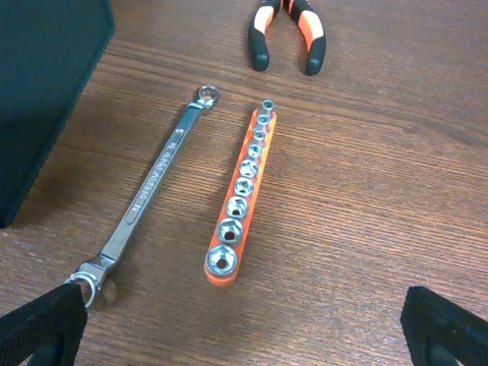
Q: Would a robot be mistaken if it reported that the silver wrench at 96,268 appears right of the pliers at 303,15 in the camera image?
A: yes
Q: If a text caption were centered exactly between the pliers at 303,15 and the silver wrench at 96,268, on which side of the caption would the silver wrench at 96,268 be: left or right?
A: left
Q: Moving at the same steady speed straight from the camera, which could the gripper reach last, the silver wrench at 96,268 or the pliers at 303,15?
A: the pliers
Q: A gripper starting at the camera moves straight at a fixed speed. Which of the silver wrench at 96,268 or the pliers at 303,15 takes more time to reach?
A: the pliers
